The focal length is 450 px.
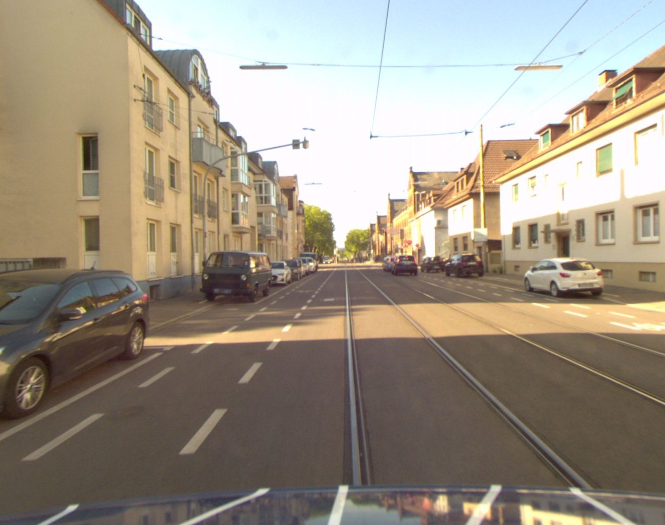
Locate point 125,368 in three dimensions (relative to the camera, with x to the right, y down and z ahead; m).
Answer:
(-3.29, 1.68, 7.25)

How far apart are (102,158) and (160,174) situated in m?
2.65

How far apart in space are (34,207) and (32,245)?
1.22 m

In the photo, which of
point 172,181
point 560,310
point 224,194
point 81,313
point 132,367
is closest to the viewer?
point 81,313

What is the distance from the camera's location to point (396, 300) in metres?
16.8

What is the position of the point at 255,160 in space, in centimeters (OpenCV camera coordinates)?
(-716, -944, 4196)

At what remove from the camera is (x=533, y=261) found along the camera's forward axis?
2692 centimetres

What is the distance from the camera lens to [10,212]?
14928mm

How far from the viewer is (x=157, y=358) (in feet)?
26.6

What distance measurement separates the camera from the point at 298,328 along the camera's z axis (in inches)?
424

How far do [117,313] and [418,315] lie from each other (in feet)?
26.4

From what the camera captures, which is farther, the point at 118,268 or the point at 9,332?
the point at 118,268

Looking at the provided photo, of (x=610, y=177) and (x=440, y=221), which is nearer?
(x=610, y=177)

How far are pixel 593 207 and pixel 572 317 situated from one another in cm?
1062

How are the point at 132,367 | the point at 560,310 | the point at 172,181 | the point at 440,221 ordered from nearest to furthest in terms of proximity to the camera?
the point at 132,367 < the point at 560,310 < the point at 172,181 < the point at 440,221

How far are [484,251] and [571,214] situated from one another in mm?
13428

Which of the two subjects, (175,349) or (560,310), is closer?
(175,349)

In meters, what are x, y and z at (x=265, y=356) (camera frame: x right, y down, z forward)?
(-1.17, 1.62, 7.86)

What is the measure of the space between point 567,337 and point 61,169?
15.4 metres

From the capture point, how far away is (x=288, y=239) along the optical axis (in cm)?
5521

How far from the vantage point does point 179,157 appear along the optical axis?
19.1 meters

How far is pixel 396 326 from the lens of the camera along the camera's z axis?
35.6 ft

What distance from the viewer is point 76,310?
6.51m
